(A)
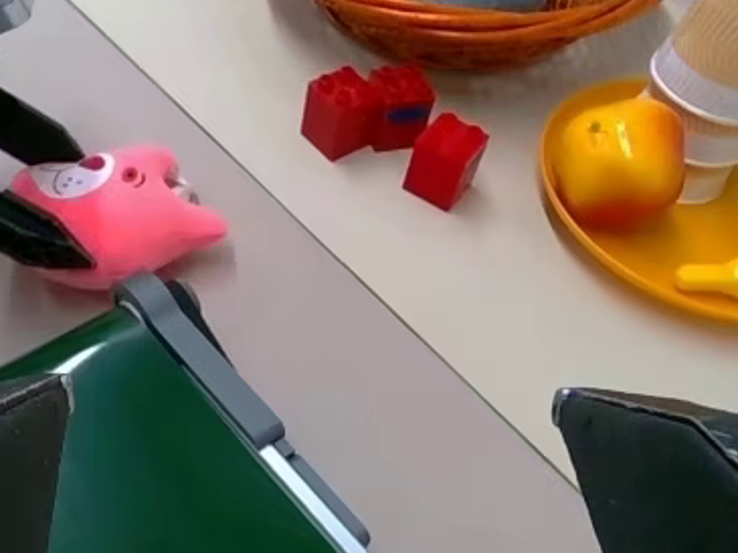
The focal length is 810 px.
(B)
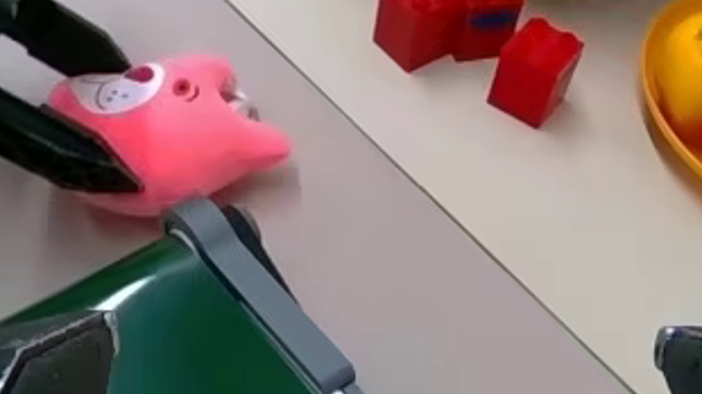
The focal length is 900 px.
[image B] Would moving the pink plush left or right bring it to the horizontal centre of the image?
Right.
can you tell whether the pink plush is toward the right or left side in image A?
Left.
